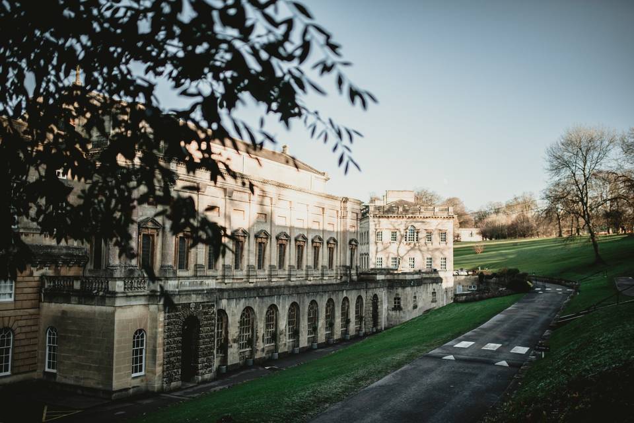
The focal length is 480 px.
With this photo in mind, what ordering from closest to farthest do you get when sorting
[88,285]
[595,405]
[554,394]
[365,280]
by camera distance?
[595,405], [554,394], [88,285], [365,280]

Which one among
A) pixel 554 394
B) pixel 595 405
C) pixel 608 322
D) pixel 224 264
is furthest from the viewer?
pixel 224 264

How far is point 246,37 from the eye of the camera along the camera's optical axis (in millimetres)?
5816

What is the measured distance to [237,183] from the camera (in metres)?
33.2

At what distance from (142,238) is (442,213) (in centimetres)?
4958

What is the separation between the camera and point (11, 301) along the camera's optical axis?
25438 millimetres

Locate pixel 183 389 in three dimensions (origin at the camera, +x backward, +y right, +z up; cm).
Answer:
(-2603, -719, -957)

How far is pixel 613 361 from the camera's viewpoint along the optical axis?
13469 millimetres

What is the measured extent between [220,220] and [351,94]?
29.4 m

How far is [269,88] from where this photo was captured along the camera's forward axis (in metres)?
6.29

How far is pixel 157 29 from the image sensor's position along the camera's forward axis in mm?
6797

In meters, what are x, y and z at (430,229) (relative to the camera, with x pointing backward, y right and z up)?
(-69.12, 16.27, -2.59)

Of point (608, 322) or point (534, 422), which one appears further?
point (608, 322)

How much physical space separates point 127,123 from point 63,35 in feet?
4.95

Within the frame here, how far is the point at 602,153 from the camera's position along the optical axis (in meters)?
51.9

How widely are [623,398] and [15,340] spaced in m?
27.1

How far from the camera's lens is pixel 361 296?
48188mm

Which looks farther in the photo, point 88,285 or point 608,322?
point 88,285

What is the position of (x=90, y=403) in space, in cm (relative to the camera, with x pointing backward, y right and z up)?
(-2259, -1059, -896)

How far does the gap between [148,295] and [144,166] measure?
19.6 meters

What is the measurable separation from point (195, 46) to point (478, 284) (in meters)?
68.8

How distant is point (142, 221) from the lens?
27.8 m

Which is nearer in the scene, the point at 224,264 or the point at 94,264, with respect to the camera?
the point at 94,264
